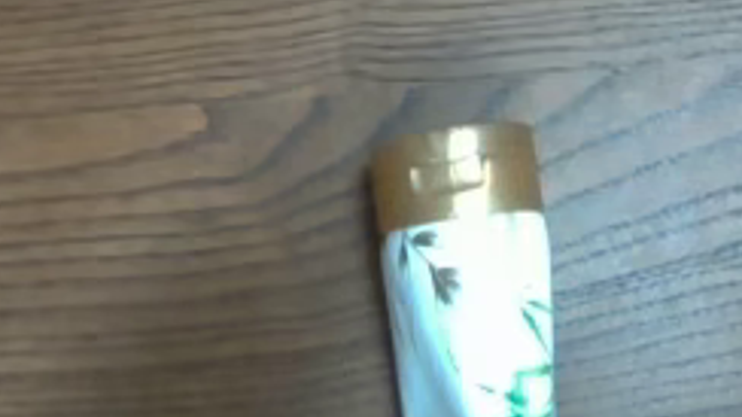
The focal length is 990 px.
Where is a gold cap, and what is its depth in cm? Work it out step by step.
Location: (454, 171)
Edges: (375, 185), (538, 161)
Apparent size = √((538 − 375)² + (185 − 161)²) = 165 px
True size ≈ 4.6 cm
Depth = focal length × true size ÷ apparent size = 990 × 4.6 ÷ 165 = 27.6 cm
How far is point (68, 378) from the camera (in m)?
0.319
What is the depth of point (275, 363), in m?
0.315
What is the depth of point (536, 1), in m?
0.316
